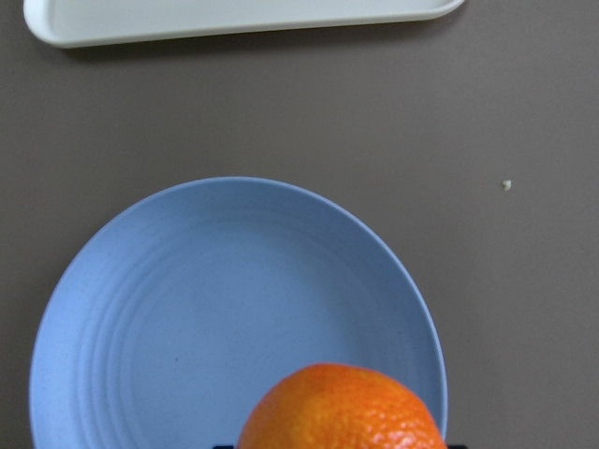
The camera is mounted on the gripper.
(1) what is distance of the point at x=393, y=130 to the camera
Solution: 26.6 cm from the camera.
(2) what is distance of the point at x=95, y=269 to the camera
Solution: 25.6 cm from the camera.
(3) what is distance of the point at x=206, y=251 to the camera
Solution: 26.6 cm from the camera.
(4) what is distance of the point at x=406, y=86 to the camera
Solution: 26.9 cm from the camera.
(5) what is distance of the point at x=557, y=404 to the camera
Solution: 23.1 cm from the camera.
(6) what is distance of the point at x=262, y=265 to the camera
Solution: 26.1 cm from the camera.
